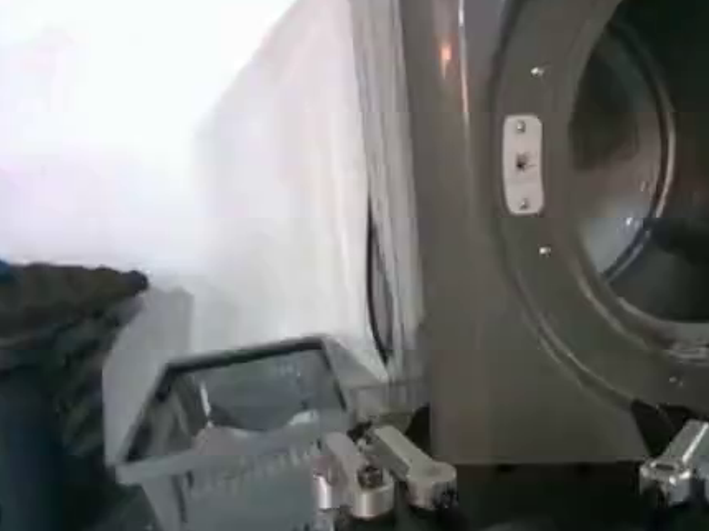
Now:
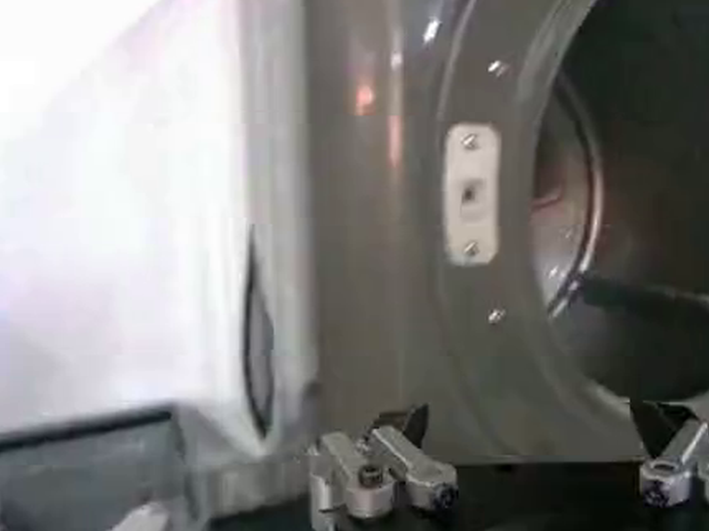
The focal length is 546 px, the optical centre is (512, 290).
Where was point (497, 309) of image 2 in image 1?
[544, 246]
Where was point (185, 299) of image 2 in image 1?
[322, 254]
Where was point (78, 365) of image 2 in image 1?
[251, 306]
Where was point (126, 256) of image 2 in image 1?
[279, 221]
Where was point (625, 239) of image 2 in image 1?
[697, 189]
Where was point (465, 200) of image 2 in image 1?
[518, 169]
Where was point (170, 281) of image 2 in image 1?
[311, 240]
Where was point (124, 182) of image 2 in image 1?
[274, 163]
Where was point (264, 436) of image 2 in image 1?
[386, 363]
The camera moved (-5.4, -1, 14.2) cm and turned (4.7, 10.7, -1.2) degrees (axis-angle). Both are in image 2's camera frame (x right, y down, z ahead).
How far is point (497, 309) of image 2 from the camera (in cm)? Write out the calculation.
Match in image 1: (544, 246)
Lens distortion: small
Without the rotation = (544, 246) rotated by (-4.7, -10.7, 1.2) degrees = (442, 290)
Disparity in x = 442 - 497 = -55 px
Pixels from centre = 442 - 512 = -70 px
Depth = (focal length * move right - pixels from centre * move ahead) / disparity = (546 * (-5.4) - (-70) * 14.2) / (-55) = (-2948.4 - (-994)) / (-55) = -1954.4 / (-55) = 35.5 cm
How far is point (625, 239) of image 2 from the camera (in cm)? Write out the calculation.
Match in image 1: (697, 189)
Lens distortion: small
Without the rotation = (697, 189) rotated by (-4.7, -10.7, 1.2) degrees = (589, 241)
Disparity in x = 589 - 625 = -36 px
Pixels from centre = 589 - 512 = 77 px
Depth = (focal length * move right - pixels from centre * move ahead) / disparity = (546 * (-5.4) - 77 * 14.2) / (-36) = (-2948.4 - 1093.4) / (-36) = -4041.8 / (-36) = 112.3 cm
